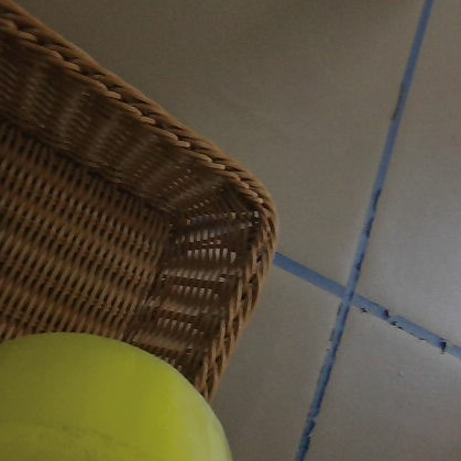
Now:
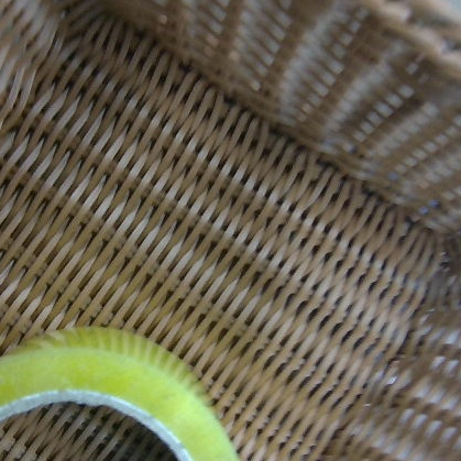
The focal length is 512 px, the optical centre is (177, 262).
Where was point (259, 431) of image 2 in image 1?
hidden
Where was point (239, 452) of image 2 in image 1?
hidden
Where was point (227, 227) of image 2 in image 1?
[34, 218]
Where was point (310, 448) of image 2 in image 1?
hidden
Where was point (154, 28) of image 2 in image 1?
out of view
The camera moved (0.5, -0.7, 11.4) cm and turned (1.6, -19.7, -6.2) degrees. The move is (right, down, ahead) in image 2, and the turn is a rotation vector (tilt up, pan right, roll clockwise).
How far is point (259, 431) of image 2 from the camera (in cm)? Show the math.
Same point in image 1: hidden, so can't triangulate
Depth: about 20.4 cm
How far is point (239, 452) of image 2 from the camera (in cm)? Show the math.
Same point in image 1: hidden, so can't triangulate
Depth: about 20.4 cm
